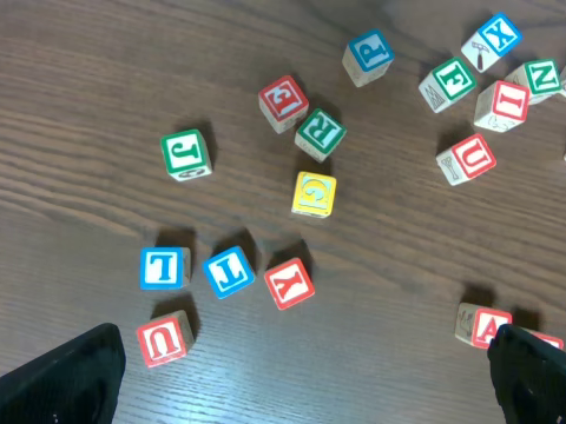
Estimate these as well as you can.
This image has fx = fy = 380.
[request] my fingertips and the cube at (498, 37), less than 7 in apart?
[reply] no
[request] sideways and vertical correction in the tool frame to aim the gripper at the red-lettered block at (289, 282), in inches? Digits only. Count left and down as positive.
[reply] +0.4, +4.0
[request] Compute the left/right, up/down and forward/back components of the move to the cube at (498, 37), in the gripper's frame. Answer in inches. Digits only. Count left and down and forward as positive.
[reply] -6.4, -2.5, +11.1
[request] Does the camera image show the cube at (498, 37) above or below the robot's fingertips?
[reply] above
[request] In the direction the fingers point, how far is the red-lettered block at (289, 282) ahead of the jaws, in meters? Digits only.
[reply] 0.163
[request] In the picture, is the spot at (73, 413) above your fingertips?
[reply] no
